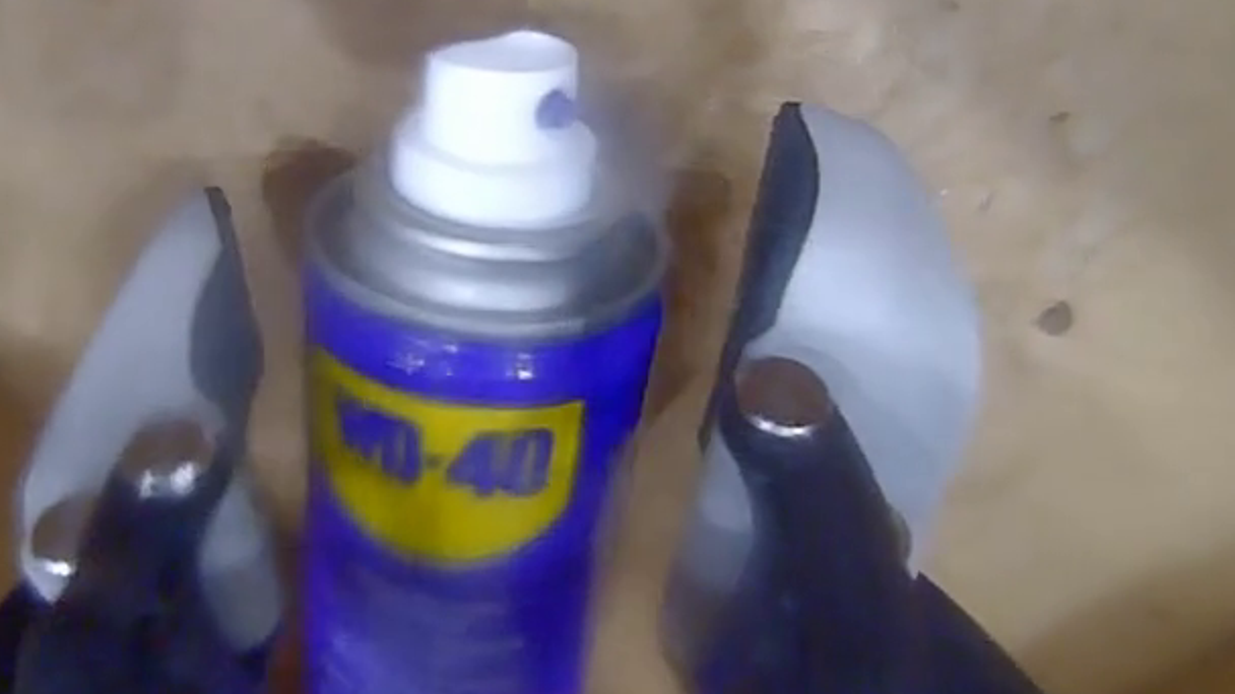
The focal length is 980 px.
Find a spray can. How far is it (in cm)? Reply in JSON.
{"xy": [478, 270], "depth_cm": 9.0}
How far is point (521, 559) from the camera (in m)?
0.102
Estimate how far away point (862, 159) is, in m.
0.100
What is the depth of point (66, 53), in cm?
13.6
